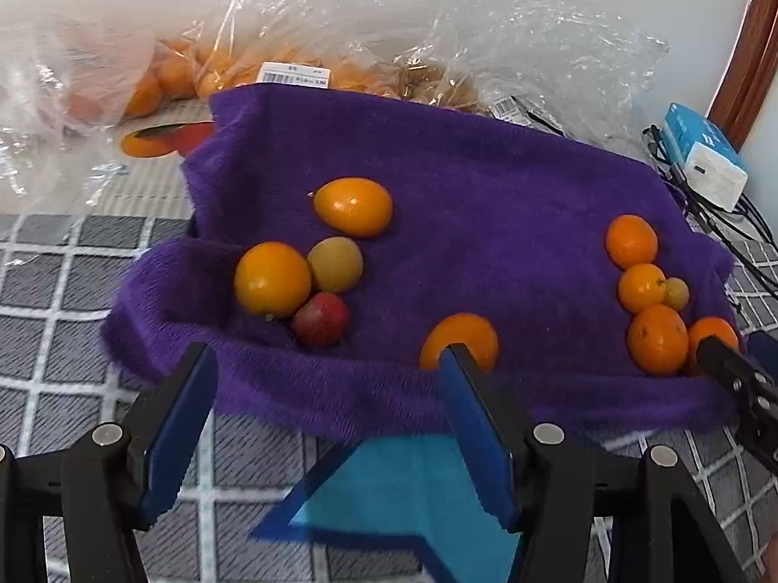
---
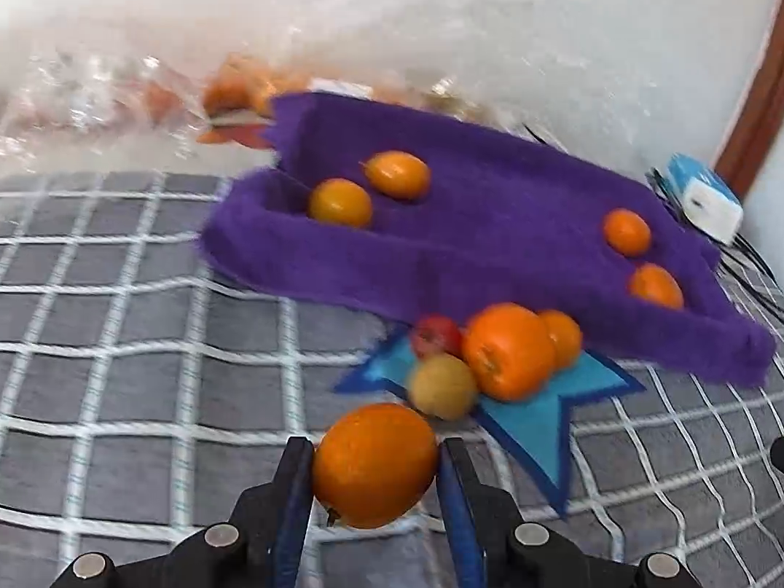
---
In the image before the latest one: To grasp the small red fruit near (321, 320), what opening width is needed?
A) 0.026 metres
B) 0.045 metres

A) 0.026 metres

